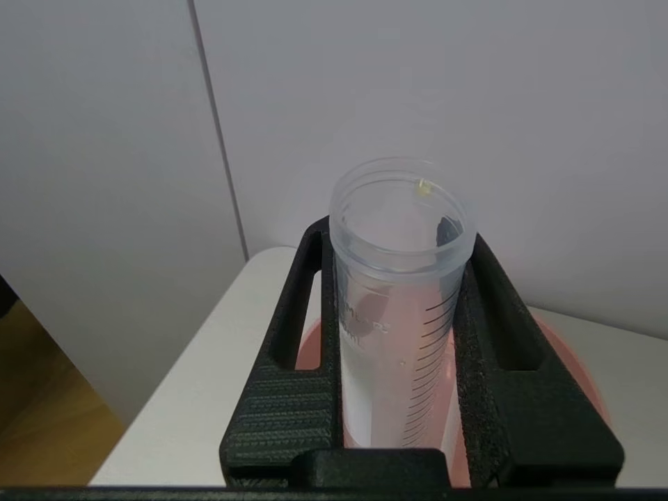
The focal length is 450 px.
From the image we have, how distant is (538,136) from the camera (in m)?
0.255

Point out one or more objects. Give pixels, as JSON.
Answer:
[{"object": "clear graduated test tube", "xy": [396, 299]}, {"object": "bowl", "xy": [568, 364]}]

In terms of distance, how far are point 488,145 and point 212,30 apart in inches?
7.17

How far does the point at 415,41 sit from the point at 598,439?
0.228 meters

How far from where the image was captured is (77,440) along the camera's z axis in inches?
43.41

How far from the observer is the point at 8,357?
50.88 inches

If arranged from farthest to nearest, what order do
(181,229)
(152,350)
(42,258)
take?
(152,350) → (42,258) → (181,229)

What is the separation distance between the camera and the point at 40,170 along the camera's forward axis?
42.1 cm

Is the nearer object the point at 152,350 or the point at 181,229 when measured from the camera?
the point at 181,229

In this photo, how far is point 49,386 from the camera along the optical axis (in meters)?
1.216

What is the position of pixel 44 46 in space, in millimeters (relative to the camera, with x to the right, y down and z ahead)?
(-201, -142, 317)

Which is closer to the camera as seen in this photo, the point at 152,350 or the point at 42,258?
the point at 42,258

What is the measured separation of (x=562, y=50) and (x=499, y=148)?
6.4 centimetres

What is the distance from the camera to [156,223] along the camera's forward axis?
426 millimetres

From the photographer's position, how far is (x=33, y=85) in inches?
13.67

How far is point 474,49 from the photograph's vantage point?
235mm

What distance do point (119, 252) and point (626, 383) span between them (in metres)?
0.472

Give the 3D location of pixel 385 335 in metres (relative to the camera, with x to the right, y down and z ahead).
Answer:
(0.013, 0.021, 0.110)
